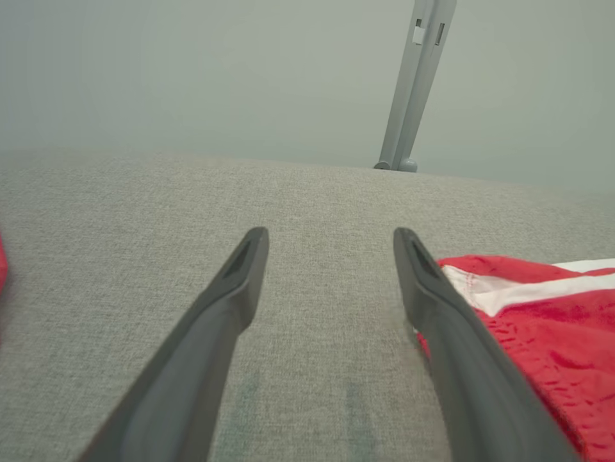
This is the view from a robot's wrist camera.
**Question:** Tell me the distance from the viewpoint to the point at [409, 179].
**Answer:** 0.346 meters.

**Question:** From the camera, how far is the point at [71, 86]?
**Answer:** 0.574 meters.

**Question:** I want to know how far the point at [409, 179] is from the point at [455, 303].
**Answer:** 0.293 meters.

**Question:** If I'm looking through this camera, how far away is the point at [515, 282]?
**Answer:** 0.191 meters.

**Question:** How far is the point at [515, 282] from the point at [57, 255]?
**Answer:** 0.293 meters.

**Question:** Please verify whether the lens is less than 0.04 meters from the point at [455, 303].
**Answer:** No.

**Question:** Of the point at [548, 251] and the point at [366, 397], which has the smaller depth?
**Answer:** The point at [366, 397].

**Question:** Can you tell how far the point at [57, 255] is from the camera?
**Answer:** 0.205 meters.

